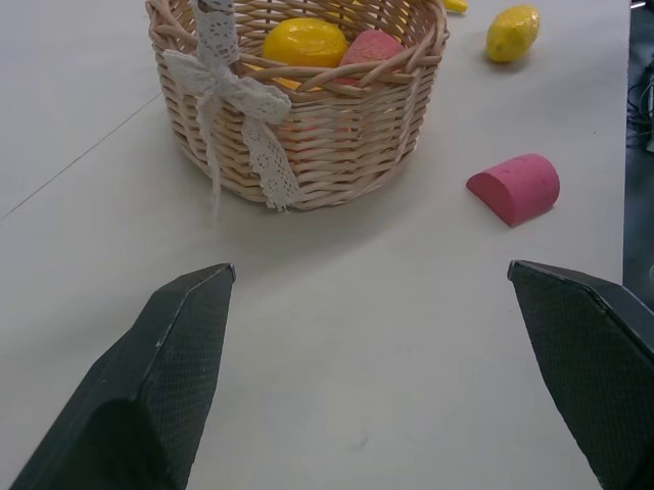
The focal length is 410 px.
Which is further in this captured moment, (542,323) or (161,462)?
(542,323)

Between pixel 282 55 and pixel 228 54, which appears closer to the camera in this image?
pixel 228 54

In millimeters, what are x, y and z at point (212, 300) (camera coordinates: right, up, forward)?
(-24, -11, 86)

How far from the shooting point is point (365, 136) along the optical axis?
24.0 cm

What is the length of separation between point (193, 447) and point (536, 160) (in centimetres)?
30.1

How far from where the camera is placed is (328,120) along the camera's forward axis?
221mm

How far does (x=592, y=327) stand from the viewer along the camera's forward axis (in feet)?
0.23

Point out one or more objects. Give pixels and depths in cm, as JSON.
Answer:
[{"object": "woven wicker basket", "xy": [337, 134], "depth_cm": 23.0}]

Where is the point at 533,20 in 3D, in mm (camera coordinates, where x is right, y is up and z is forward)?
(219, 237, 418)

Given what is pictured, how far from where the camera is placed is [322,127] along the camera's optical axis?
0.733 feet

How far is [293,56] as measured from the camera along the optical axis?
0.31m

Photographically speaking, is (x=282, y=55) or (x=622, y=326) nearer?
(x=622, y=326)

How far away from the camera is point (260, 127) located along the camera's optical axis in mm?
217

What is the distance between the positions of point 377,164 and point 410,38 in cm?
13.2

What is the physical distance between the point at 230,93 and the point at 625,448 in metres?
0.20

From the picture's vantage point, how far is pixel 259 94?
0.20 meters

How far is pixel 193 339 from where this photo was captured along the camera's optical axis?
0.242ft
